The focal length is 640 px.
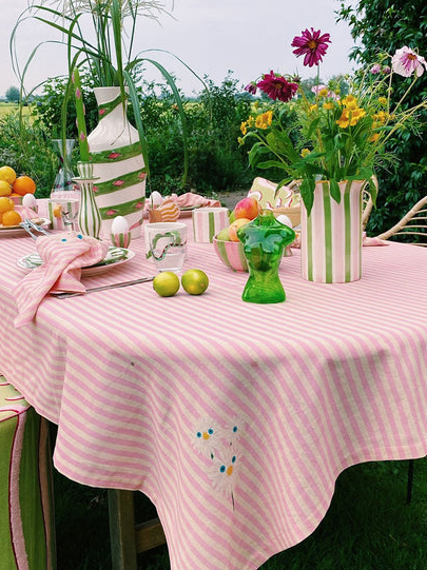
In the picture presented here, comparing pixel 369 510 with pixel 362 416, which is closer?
pixel 362 416

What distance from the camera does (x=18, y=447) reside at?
1.50 metres

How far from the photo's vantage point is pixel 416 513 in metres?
2.13

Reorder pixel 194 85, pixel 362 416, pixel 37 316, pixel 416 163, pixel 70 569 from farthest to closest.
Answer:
pixel 194 85
pixel 416 163
pixel 70 569
pixel 37 316
pixel 362 416

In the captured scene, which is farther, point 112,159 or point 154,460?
point 112,159

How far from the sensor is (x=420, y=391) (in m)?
1.16

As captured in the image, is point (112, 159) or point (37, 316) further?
point (112, 159)

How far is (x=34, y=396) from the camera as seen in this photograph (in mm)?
1455

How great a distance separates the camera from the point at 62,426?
1272 millimetres

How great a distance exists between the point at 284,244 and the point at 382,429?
440mm

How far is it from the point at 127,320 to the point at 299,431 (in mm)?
415

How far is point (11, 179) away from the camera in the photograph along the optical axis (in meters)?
2.59

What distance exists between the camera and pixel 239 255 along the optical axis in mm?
1669

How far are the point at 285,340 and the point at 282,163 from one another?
20.0 inches

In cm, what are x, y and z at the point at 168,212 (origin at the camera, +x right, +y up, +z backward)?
(-16, 26, -230)

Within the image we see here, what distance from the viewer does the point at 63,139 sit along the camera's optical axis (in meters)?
1.91

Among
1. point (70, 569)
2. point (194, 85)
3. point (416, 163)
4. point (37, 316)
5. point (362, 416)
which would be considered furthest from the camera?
point (194, 85)

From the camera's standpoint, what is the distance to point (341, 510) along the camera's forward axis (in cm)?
213

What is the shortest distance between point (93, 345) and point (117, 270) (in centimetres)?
55

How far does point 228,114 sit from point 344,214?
20.6 feet

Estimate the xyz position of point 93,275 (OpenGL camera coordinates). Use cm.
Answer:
(-31, 2, -167)

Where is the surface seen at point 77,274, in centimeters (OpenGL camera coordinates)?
(-33, 3, -157)

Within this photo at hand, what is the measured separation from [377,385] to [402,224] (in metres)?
1.76
